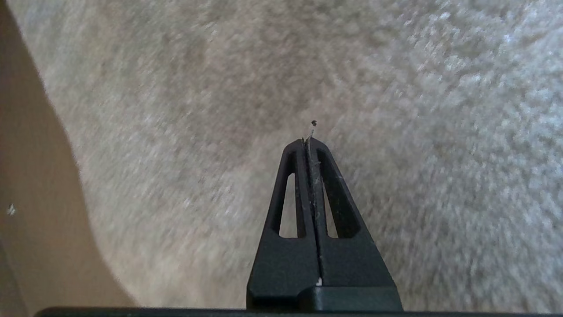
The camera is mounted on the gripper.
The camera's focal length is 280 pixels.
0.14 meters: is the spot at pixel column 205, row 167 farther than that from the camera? Yes.
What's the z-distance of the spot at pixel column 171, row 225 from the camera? 0.205 meters.
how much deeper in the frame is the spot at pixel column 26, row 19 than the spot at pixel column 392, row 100 0.143 meters.
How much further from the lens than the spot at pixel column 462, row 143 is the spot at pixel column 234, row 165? 0.060 meters.
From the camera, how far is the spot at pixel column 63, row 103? 0.260 meters.
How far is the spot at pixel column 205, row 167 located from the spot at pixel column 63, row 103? 0.183 meters.
